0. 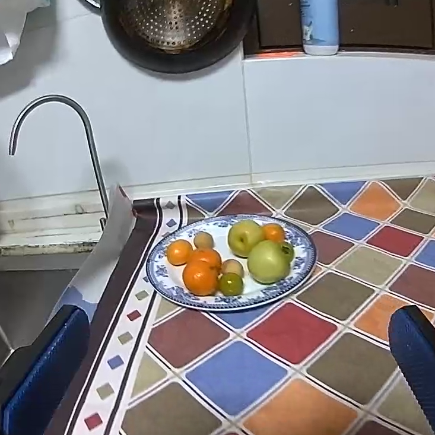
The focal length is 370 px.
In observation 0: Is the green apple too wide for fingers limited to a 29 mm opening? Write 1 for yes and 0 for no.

1

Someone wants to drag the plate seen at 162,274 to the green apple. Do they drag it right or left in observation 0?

right

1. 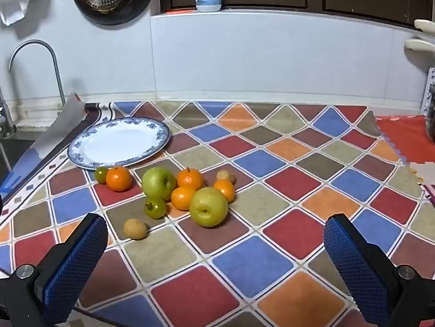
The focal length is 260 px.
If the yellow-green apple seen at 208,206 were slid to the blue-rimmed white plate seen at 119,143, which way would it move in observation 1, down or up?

up

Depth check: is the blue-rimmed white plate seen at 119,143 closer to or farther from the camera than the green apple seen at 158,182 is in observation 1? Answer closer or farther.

farther

